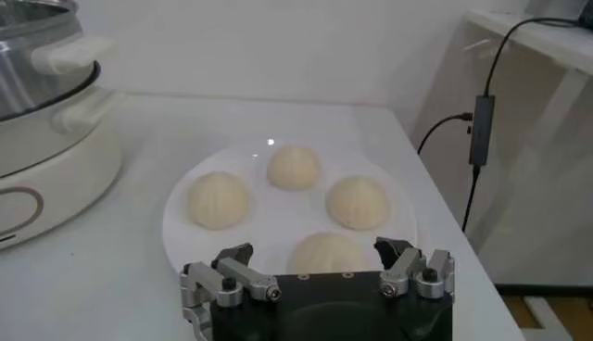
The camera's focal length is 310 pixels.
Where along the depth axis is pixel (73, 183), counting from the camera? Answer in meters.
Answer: Roughly 0.379 m from the viewpoint.
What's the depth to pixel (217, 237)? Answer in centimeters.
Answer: About 35.7 cm.
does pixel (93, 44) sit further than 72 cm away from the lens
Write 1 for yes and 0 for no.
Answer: 0
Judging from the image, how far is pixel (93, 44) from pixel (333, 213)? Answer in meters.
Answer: Estimated: 0.344 m.
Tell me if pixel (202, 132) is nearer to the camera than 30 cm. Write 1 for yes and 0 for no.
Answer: 0
